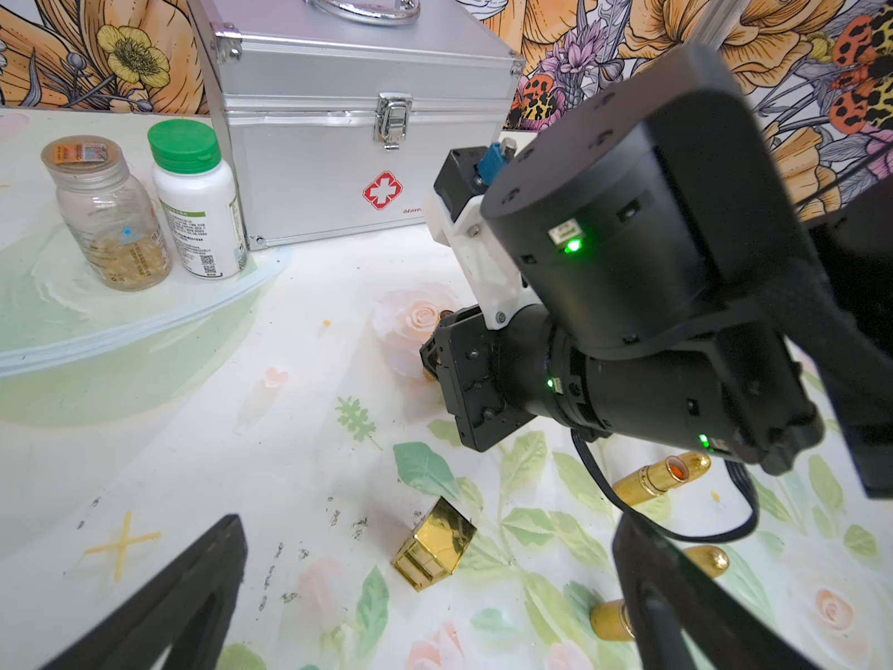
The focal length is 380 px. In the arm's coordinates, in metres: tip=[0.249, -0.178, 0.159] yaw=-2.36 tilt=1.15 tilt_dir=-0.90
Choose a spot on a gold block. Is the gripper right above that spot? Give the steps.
Gold block: pixel (432, 550)
Spot straight below the gripper: (373, 594)
Error right in the picture ~ 0.019 m
Error up in the picture ~ 0.011 m
Picture right, in the arm's axes = (cos(yaw), sin(yaw)) = (cos(-2.36), sin(-2.36)) = (-0.710, -0.704)
Picture up, in the arm's axes = (-sin(yaw), cos(yaw)) = (0.704, -0.710)
Move = error right * picture right + error up * picture up = 0.019 * (-0.710, -0.704) + 0.011 * (0.704, -0.710) = (-0.006, -0.021) m
Target = tip + move = (0.249, -0.178) + (-0.006, -0.021) = (0.243, -0.199) m
Length of the move = sqrt((-0.006)**2 + (-0.021)**2) = 0.022 m
Lined up (within 0.02 m)? 0.022 >= 0.02, so no
